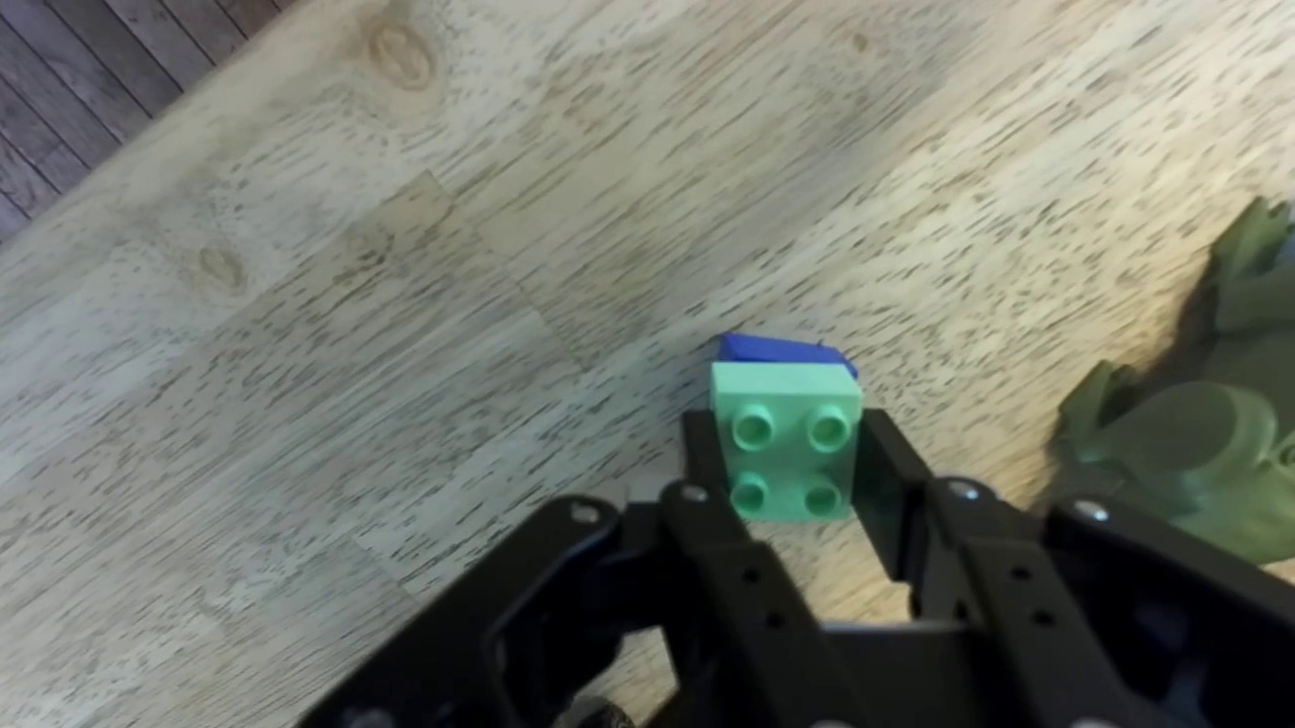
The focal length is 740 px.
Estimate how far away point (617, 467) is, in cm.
20.3
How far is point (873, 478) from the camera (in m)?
0.15
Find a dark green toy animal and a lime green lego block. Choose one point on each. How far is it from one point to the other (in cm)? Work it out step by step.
Dark green toy animal: at (1195, 444), depth ≈ 17.0 cm
Lime green lego block: at (788, 460), depth ≈ 16.2 cm
Difference in the image plane ≈ 9.5 cm
Depth difference = 17.0 − 16.2 = 0.8 cm
Distance = √(difference in the image plane² + depth difference²) = √(9.5² + 0.8²) = 9.5 cm
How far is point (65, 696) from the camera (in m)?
0.21
